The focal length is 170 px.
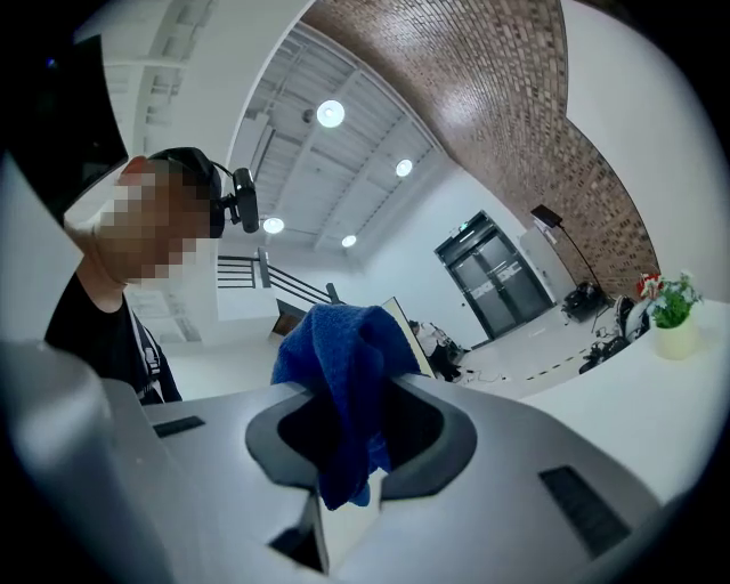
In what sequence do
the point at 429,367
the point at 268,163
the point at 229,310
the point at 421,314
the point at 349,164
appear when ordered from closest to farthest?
the point at 429,367 → the point at 229,310 → the point at 268,163 → the point at 349,164 → the point at 421,314

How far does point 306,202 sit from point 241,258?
2.888m

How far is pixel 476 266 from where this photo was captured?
445.2 centimetres

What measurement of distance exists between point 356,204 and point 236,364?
5.993m

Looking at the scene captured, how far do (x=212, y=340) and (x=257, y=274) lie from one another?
1678 millimetres

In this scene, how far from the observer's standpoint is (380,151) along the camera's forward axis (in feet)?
14.201

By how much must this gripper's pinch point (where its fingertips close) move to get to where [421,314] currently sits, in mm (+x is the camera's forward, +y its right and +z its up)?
(5406, 1865, -830)

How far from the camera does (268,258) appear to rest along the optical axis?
5208 millimetres

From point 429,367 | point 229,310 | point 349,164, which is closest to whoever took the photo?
point 429,367

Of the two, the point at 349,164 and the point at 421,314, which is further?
the point at 421,314

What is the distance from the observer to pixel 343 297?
6.195 m

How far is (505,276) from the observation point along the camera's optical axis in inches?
153.15

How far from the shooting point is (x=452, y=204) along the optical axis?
4.714 metres

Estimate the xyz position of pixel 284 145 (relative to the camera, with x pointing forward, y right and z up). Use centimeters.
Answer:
(329.0, -198.5, 350.2)

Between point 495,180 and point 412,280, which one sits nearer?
point 495,180

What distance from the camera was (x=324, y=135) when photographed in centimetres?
346.2

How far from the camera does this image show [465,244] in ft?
15.106

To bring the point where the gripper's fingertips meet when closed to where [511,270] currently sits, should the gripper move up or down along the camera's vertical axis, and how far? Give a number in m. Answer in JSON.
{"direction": "up", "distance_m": 0.499}

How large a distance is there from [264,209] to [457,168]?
20.308 ft

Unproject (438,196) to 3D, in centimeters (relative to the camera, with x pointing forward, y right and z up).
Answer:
(498.9, 238.5, 296.3)

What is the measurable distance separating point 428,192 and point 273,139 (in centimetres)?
483.8

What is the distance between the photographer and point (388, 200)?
6.127m

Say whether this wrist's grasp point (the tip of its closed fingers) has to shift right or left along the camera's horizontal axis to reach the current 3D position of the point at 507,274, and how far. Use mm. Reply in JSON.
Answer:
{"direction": "right", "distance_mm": 3817}

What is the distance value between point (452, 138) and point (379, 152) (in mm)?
2188

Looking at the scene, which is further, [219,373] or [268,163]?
[268,163]

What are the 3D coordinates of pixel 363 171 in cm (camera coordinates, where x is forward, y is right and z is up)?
(469.2, -6.2, 355.1)

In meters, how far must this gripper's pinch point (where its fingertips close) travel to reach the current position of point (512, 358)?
3.627
